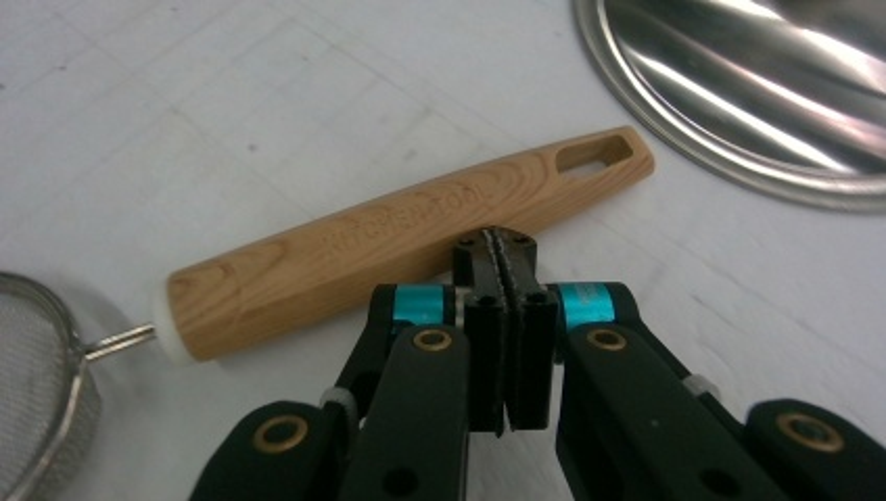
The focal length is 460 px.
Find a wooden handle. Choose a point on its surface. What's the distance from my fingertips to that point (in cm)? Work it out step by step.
Where the fingertips would meet: pixel (478, 276), depth: about 11.2 cm
Wooden handle: pixel (266, 289), depth: about 9.4 cm
Forward = object depth - fingertip depth = 9.4 - 11.2 = -1.8 cm
Right of the fingertips: about -4.5 cm
Down from the fingertips: about 0.2 cm
Straight-line distance = sqrt(forward^2 + right^2 + down^2) = sqrt((-1.8)^2 + (-4.5)^2 + 0.2^2) = 4.9 cm
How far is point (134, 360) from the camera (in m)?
0.102
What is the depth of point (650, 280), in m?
0.112
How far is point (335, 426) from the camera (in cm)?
5.7
